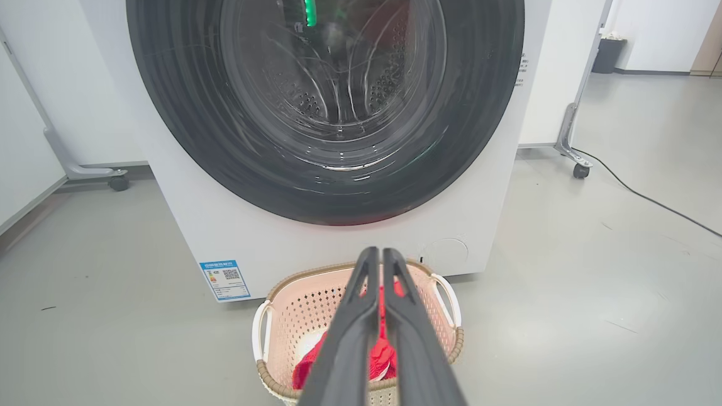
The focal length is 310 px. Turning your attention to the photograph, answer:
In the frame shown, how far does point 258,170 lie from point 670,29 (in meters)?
3.754

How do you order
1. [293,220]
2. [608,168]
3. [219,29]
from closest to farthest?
[219,29], [293,220], [608,168]

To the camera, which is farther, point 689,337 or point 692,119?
point 692,119

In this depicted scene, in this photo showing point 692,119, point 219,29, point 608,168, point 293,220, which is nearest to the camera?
point 219,29

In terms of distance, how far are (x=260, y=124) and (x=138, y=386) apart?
45.6cm

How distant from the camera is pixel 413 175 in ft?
1.480

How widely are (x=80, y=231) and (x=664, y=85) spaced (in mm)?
3695

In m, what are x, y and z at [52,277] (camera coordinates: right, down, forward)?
(-0.694, 0.167, 0.700)

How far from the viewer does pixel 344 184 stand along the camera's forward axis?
1.506ft

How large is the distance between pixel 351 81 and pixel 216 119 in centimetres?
19.0

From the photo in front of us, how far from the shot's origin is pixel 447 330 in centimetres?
43.3

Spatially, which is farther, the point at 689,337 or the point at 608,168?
the point at 608,168

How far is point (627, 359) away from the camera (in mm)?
492

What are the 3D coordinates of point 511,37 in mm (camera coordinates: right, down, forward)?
(177, -195, 354)

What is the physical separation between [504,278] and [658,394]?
11.70 inches

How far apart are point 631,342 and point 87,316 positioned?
3.345 feet

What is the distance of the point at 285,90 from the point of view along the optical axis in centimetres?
44.8

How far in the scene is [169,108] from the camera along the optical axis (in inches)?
15.00

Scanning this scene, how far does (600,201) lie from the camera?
904mm

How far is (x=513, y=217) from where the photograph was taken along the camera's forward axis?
2.769 ft

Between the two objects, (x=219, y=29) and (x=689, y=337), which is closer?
(x=219, y=29)

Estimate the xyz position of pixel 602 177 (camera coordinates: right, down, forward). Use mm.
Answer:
(834, -89, 1026)

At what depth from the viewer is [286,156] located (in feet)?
1.490
